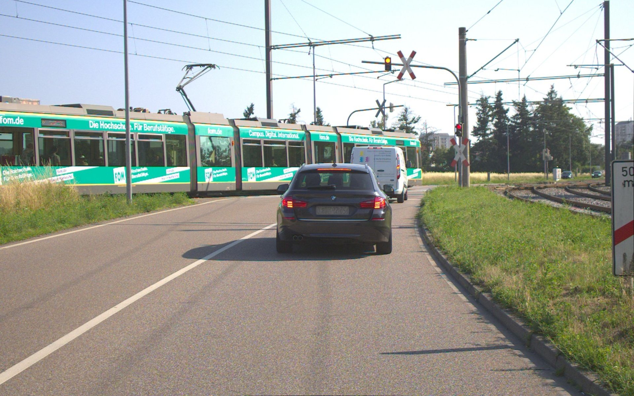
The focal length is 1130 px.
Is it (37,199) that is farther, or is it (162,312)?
(37,199)

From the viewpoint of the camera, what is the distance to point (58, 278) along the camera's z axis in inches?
567

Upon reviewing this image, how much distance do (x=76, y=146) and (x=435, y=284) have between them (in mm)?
30032

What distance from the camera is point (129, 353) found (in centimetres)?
891

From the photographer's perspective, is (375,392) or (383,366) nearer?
(375,392)

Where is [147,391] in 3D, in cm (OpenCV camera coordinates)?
(-110, 129, 743)

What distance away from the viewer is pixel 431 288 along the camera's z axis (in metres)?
13.5

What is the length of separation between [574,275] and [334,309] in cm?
246

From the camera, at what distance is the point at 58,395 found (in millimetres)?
7377

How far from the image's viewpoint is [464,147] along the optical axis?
157 ft

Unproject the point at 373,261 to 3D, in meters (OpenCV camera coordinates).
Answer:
(0.88, 1.01, 16.99)

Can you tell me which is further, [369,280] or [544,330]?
[369,280]

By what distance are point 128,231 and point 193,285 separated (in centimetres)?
979

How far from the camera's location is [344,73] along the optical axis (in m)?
56.5

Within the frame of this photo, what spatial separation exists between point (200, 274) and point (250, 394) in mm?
7554

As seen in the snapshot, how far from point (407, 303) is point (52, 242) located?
966cm

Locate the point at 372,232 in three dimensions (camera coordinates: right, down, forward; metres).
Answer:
(0.87, 0.58, 17.19)

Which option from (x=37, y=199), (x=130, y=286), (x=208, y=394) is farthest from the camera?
(x=37, y=199)

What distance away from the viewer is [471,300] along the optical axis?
1243cm

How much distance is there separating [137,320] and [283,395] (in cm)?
362

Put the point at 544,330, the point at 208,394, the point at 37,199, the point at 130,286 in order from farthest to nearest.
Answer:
the point at 37,199
the point at 130,286
the point at 544,330
the point at 208,394

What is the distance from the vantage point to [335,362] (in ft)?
28.1

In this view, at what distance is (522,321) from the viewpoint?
10240 mm
